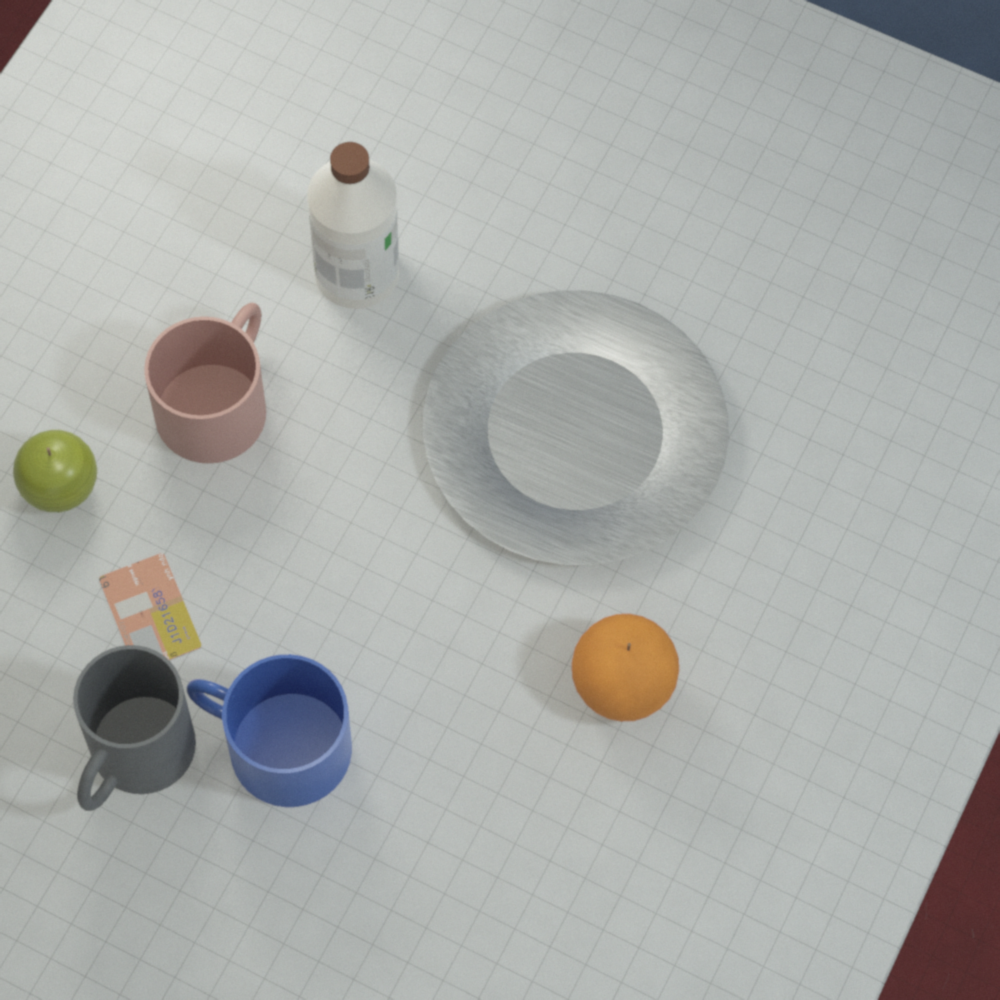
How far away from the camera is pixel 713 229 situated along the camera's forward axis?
7.191 feet

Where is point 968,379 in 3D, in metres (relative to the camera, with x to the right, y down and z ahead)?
(0.378, -0.097, 2.138)

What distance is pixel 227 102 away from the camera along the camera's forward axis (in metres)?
2.23

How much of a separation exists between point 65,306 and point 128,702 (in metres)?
0.35

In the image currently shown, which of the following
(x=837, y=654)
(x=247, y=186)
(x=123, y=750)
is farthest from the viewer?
(x=247, y=186)

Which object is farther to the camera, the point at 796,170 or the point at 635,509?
the point at 796,170

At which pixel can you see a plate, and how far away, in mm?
(575, 427), 2109 mm

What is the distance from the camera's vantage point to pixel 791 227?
7.198ft

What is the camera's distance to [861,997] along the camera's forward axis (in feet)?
6.32

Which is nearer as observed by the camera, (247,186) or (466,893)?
(466,893)

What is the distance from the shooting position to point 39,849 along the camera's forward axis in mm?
1961

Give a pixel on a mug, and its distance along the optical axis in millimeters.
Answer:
(132, 713), 2002 millimeters

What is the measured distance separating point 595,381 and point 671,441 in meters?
0.08

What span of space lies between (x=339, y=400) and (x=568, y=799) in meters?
0.38

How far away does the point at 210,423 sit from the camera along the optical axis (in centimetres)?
203.1

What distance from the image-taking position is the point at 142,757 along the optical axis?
75.09 inches

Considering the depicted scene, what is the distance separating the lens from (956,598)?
205.8 centimetres

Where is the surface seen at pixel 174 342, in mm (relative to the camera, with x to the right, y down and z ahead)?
(-255, -123, 2074)

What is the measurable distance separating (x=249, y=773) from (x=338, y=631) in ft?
0.51
